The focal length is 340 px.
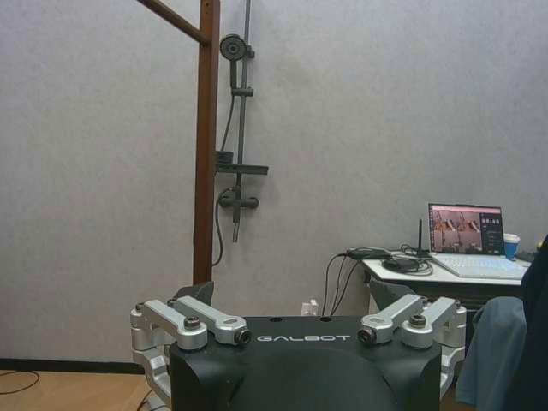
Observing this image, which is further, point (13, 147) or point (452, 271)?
point (13, 147)

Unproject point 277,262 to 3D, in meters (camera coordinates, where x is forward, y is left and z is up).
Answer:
(1.754, -0.008, -0.269)

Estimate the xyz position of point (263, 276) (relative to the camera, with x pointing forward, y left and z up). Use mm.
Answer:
(1759, 67, -341)

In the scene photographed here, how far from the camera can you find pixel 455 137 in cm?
170.8

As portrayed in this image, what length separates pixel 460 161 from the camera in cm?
172.1

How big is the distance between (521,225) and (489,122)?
0.566 m

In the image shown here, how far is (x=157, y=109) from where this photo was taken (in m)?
1.665

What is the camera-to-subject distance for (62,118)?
1662mm

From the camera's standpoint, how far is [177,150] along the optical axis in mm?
1686

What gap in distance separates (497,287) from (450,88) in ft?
3.279

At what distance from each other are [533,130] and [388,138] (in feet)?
2.453

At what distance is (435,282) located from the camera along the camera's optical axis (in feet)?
4.051

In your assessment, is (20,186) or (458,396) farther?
(20,186)

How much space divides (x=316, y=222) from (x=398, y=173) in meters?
0.487

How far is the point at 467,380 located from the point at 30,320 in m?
2.061

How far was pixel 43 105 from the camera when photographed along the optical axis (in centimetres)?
165.4

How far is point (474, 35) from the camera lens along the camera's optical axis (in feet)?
5.442

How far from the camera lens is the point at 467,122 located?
1701mm

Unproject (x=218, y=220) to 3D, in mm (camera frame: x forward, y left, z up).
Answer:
(1717, 292, -50)

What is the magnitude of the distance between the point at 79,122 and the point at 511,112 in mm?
2177
